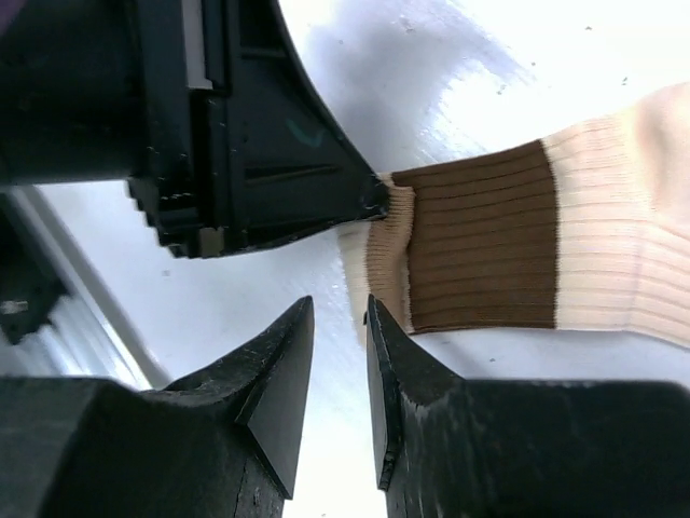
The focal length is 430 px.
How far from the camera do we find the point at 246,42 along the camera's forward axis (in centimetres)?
12.5

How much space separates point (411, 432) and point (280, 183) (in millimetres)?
116

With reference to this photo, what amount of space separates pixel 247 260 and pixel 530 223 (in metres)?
0.149

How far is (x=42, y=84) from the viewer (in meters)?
0.099

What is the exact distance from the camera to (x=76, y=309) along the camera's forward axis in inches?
11.66

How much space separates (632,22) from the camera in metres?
0.163

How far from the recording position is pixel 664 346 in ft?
0.531

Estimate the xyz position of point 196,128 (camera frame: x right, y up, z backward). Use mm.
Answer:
(-44, 35, -117)

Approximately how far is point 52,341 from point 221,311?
0.523 feet

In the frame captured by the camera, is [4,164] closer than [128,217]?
Yes

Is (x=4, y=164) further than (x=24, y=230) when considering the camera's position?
No

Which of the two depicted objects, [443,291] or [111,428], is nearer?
[111,428]

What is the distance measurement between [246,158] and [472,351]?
0.418ft

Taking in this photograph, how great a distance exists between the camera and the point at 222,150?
12.0cm

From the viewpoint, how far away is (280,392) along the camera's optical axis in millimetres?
93

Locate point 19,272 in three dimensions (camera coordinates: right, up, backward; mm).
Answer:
(-244, -11, -306)

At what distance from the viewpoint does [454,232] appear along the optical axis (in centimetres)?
19.0

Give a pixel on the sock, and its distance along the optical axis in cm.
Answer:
(604,248), 16.9 cm
